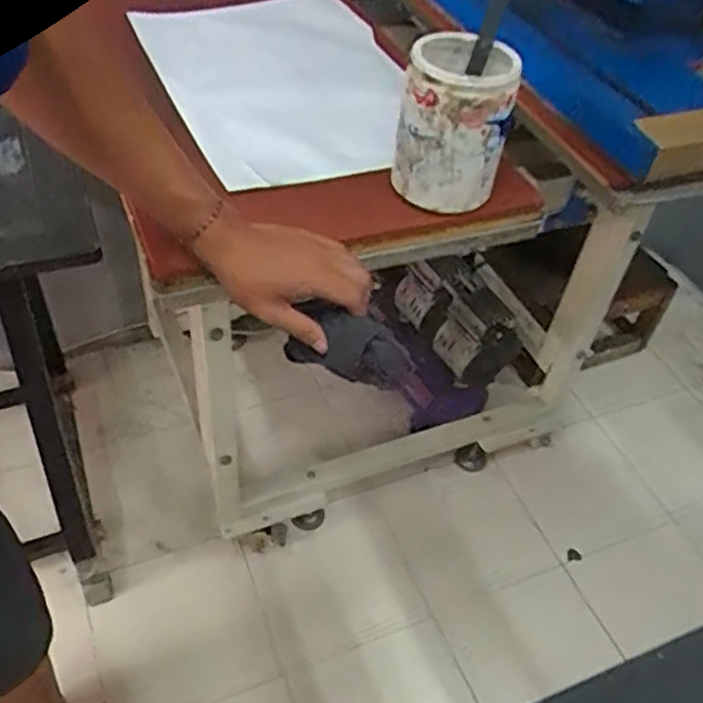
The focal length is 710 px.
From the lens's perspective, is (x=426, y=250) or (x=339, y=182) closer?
(x=426, y=250)

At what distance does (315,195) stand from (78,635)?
3.181 feet

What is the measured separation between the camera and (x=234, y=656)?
137.2 cm

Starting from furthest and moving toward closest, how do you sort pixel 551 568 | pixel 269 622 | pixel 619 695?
1. pixel 551 568
2. pixel 269 622
3. pixel 619 695

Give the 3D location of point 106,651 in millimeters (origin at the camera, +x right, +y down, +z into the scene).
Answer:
(-461, 566, 1338)

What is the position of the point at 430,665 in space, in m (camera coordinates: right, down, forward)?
(0.151, 0.600, 1.355)

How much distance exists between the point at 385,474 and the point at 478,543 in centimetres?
27.5

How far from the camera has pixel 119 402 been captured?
5.927ft

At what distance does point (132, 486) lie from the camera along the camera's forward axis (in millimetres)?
1640

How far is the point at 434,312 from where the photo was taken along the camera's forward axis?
162.6cm

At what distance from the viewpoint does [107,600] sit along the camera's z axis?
1.39 meters

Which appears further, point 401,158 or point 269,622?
point 269,622

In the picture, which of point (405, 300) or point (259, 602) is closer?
point (259, 602)

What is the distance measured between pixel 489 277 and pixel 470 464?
1.599 ft

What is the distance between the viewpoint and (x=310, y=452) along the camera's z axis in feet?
6.09

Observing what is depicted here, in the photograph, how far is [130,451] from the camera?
1.72 meters

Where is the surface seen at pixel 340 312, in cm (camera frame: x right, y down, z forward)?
(-0.9, -3.4, 61.2)

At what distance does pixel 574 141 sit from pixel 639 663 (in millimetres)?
621

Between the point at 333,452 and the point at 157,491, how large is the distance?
1.474ft

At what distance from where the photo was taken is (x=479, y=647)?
1.37 metres

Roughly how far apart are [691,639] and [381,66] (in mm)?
808

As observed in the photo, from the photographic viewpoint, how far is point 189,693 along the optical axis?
132.1 cm

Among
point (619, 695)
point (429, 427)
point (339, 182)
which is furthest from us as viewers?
point (429, 427)
